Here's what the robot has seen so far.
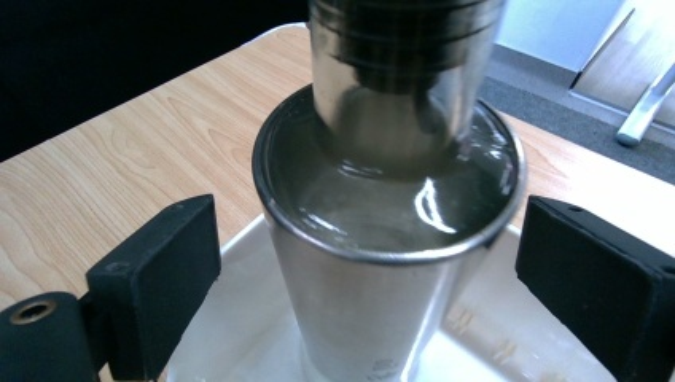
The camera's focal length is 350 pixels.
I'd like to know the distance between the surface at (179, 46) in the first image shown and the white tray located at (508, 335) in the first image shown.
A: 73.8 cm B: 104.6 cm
B
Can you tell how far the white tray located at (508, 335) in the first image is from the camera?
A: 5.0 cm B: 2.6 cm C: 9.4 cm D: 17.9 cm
D
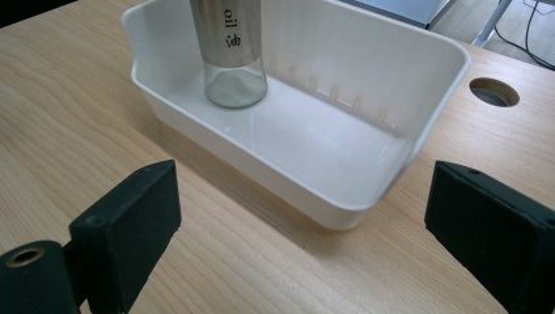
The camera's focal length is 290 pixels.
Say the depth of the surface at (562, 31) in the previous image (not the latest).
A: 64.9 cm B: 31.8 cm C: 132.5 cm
C
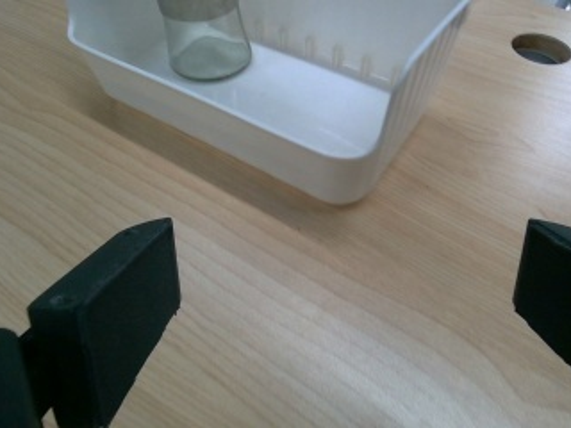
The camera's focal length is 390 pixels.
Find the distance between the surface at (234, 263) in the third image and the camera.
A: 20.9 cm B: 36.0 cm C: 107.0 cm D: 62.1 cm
A
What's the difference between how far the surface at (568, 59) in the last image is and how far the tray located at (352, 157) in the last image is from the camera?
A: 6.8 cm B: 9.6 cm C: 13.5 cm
C
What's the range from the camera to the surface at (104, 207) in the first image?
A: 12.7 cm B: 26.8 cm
B
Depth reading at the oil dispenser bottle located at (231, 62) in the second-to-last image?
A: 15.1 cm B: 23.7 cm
B
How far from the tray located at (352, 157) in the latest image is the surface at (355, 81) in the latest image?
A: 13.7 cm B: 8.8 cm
A
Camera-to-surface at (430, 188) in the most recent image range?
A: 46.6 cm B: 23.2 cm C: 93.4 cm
B
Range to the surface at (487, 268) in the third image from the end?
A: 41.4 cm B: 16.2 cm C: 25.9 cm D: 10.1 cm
B
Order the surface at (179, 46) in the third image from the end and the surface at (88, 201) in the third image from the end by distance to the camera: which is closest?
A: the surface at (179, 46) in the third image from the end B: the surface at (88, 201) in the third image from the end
B
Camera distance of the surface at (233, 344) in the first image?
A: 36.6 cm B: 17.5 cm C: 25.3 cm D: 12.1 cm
B
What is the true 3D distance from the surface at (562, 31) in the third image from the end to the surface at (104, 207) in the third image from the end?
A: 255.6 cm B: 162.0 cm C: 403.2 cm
B
